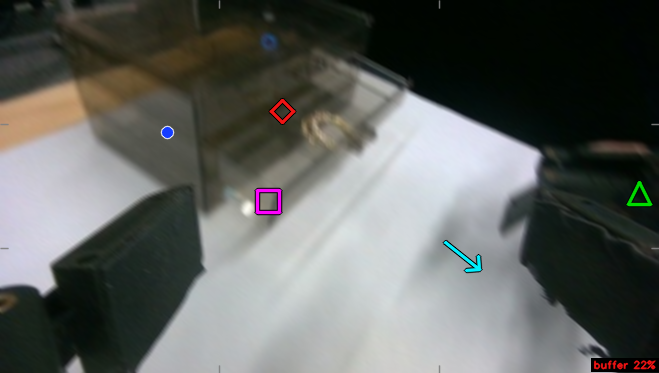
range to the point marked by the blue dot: 23 centimetres
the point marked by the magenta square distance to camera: 21 centimetres
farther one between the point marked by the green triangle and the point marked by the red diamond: the point marked by the red diamond
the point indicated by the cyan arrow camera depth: 28 centimetres
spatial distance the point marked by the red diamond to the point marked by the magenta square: 10 centimetres
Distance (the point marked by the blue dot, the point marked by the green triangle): 30 centimetres
